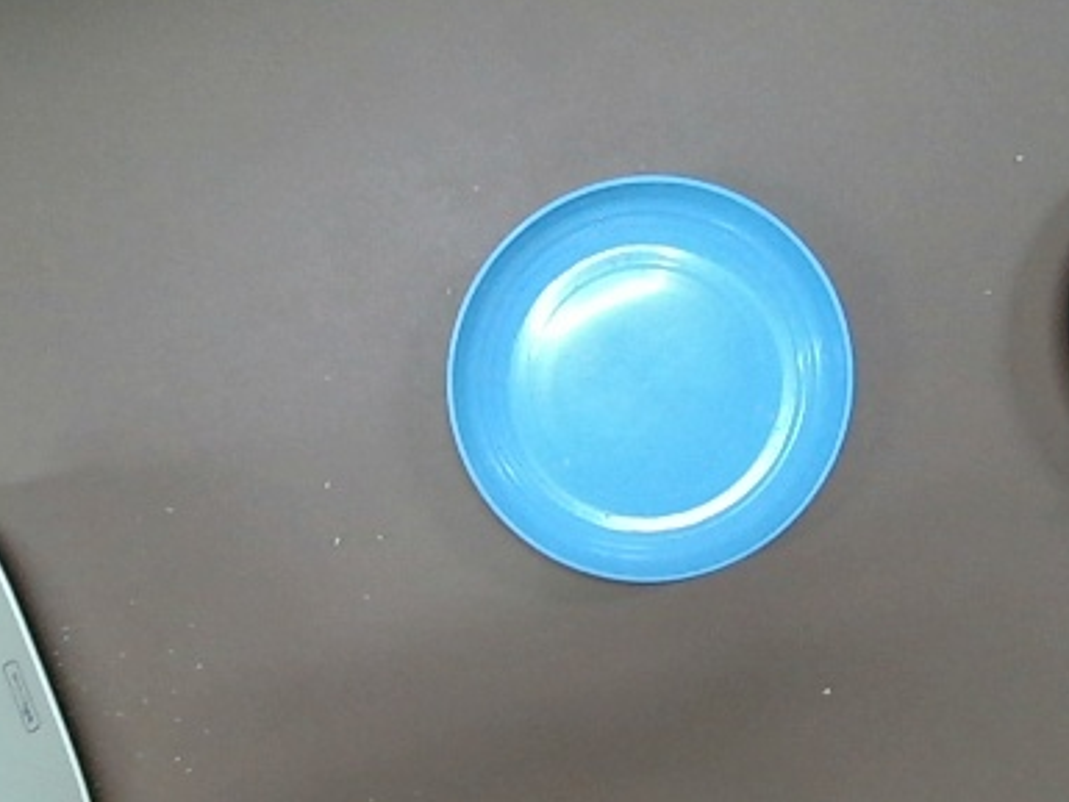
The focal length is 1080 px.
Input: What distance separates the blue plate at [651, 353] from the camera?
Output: 54.5 centimetres
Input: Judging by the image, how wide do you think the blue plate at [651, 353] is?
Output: 19.9 centimetres
